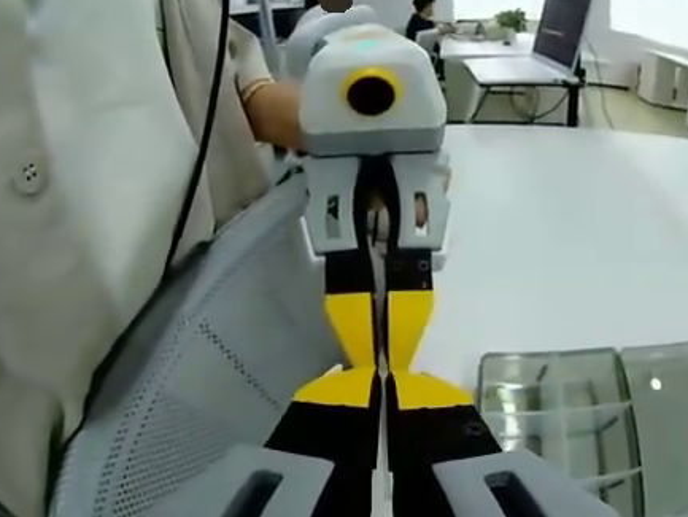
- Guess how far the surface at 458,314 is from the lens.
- 320 mm
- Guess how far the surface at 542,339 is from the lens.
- 271 mm
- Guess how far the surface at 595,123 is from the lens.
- 2281 mm
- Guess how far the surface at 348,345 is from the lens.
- 140 mm
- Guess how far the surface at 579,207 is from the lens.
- 400 mm
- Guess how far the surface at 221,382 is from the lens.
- 211 mm
